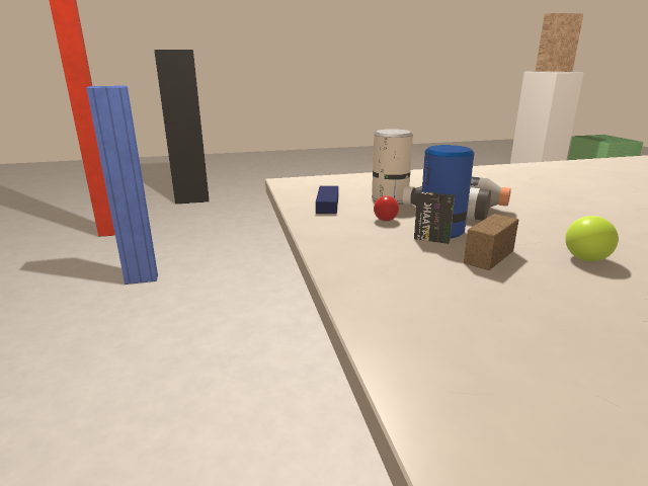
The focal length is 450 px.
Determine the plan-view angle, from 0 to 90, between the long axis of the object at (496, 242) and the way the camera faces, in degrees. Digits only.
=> 42
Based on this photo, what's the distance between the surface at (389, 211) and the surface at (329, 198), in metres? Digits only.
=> 0.115
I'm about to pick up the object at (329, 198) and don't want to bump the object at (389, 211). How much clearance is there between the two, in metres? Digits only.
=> 0.064
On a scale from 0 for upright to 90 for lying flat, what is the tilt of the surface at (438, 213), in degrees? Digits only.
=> 0
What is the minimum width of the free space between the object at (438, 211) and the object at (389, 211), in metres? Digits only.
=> 0.060
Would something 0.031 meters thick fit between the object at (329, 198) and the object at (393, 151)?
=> yes
